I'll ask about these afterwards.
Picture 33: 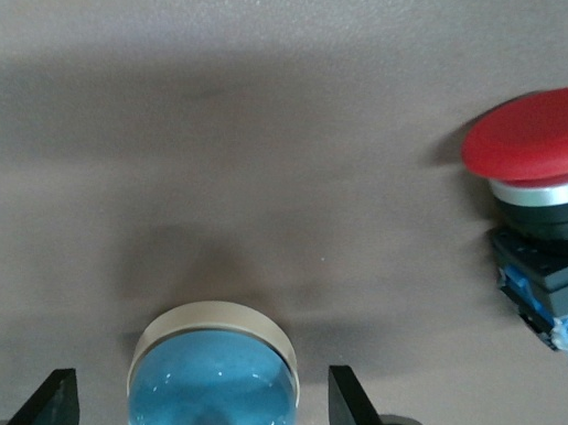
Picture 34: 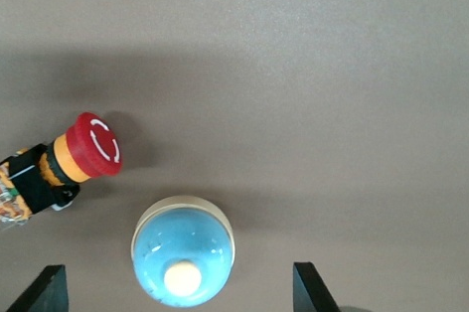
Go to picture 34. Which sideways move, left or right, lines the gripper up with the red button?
left
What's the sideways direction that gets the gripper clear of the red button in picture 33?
left
